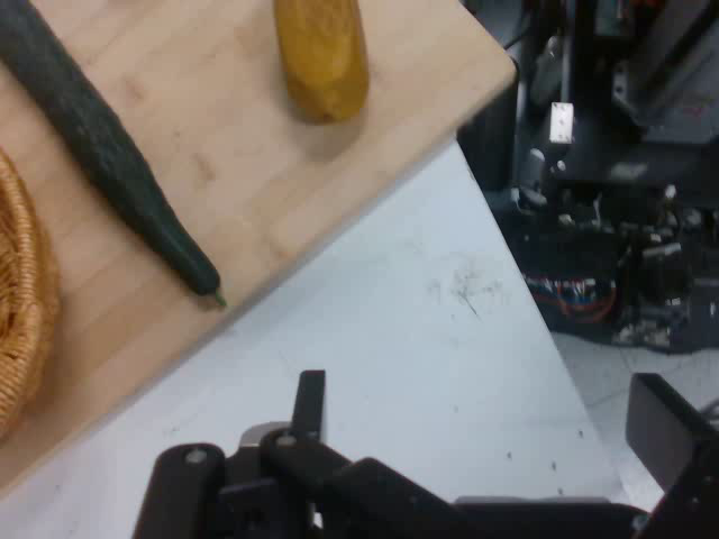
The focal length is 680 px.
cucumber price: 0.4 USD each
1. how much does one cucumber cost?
One cucumber costs 0.4 USD.
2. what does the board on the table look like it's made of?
It looks like it's made of wood.
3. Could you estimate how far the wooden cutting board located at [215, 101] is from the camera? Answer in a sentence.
The wooden cutting board located at [215, 101] has a depth from the camera of 43.6 cm.
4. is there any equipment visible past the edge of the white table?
Yes, there is dark equipment with some wires beyond the table.
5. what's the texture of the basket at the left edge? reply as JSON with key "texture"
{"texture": "woven"}
